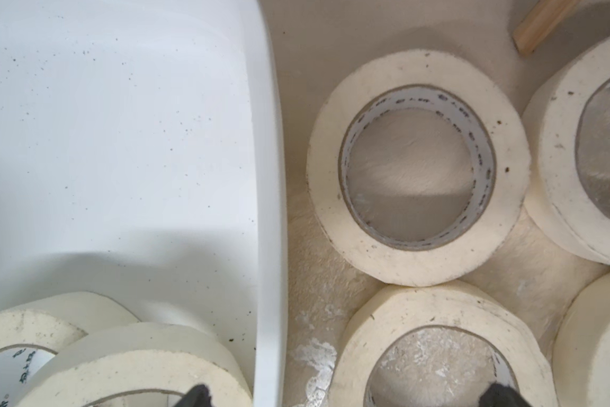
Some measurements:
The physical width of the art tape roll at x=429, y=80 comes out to 11.4 centimetres.
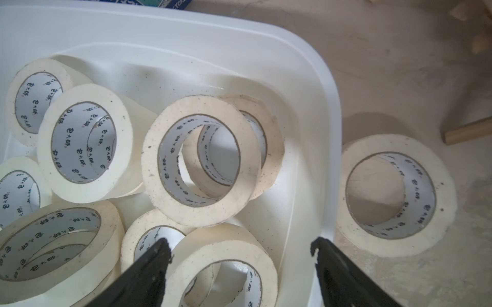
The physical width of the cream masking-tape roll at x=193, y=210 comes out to 11.5 centimetres.
